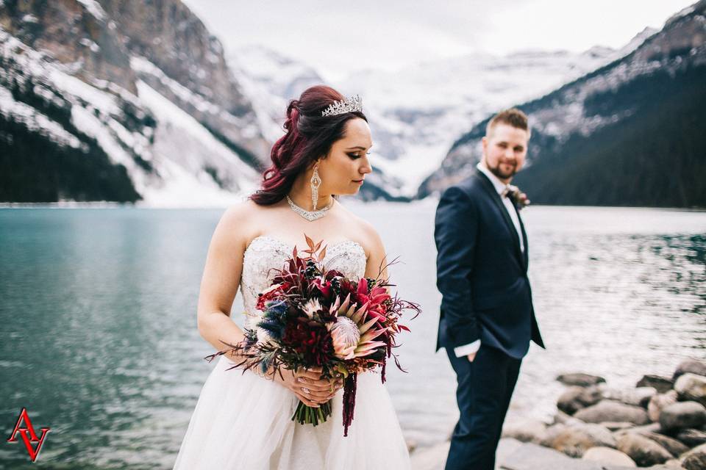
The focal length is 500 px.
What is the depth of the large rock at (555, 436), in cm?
555.5
